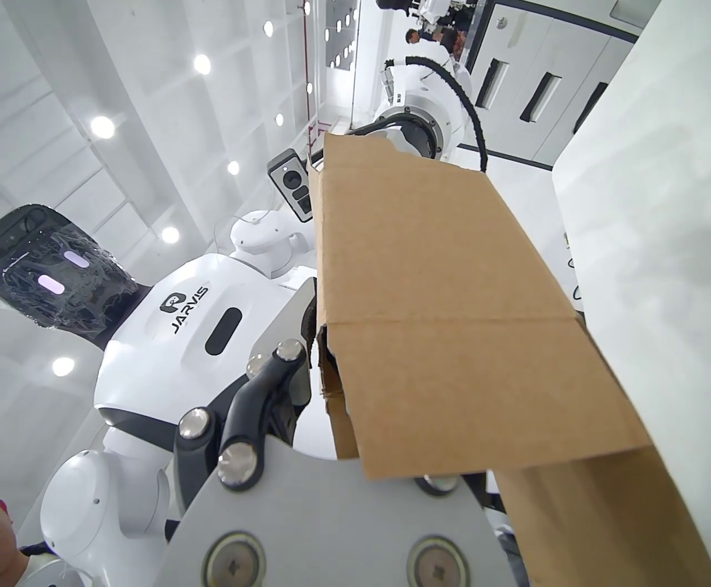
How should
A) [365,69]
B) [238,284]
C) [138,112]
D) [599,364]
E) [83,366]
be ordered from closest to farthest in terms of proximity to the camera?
[599,364] → [238,284] → [138,112] → [83,366] → [365,69]

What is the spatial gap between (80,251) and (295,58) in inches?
250.17

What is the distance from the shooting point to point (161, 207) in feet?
12.483

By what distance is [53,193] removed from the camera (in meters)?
2.582

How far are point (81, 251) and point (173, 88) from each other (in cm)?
441.9

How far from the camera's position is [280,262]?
0.537m

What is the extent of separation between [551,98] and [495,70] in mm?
159

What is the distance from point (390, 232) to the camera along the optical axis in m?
0.087

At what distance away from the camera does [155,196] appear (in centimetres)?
370.0

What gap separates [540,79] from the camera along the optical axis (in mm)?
592

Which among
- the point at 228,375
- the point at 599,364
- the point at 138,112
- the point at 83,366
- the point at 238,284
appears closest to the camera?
the point at 599,364

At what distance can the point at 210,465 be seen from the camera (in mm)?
68

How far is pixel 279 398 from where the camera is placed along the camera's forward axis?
0.082 meters

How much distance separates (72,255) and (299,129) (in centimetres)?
633.5

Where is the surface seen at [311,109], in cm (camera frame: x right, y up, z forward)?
(-66.3, 386.4, 571.6)

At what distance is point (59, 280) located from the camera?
0.365 metres

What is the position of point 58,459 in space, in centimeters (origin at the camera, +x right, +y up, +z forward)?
(-359.4, -219.7, 312.0)

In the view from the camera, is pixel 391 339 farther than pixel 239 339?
No

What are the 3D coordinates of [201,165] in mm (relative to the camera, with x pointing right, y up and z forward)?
(-2207, 1905, 4159)

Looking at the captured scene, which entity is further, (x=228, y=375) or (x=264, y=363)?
(x=228, y=375)

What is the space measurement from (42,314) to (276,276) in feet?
1.162

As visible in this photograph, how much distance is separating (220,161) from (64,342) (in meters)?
3.351

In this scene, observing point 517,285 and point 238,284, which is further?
point 238,284
